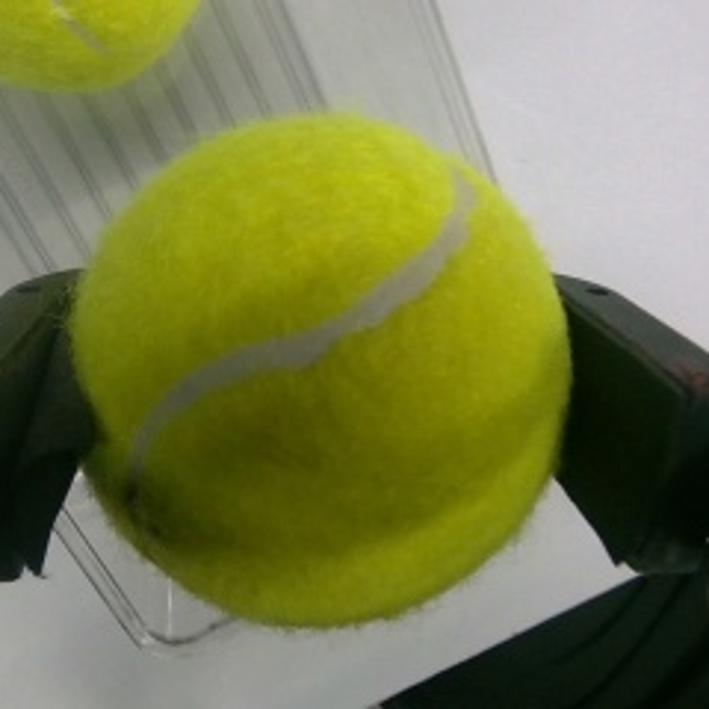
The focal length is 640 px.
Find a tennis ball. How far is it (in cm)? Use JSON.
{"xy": [317, 341], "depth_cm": 7.3}
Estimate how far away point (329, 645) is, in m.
0.186
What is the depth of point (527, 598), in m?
0.203
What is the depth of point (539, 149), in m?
0.204
